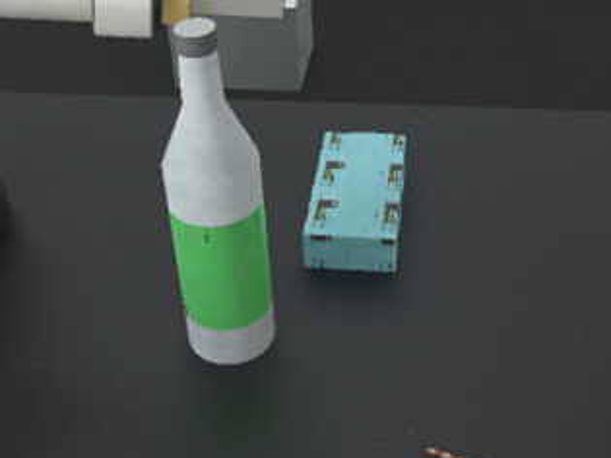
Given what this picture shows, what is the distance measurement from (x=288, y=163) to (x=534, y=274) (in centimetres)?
30.2

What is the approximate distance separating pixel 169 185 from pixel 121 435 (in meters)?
0.207

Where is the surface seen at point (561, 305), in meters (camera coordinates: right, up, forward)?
(0.227, -0.067, 0.880)

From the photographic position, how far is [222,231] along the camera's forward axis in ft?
2.469

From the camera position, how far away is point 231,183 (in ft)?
2.393

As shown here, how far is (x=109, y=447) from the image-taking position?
77.9 centimetres

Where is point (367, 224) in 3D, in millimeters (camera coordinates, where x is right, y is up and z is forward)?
(58, 5, 918)

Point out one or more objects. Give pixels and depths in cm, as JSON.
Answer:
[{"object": "box", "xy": [355, 202], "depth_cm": 94.4}, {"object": "bottle", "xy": [216, 210], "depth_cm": 73.9}]

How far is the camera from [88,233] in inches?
39.03

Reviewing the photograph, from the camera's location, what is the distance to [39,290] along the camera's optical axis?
927 millimetres

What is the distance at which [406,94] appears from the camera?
2466 millimetres

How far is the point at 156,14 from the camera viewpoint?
73.3 centimetres

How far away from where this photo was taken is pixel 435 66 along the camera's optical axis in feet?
8.421
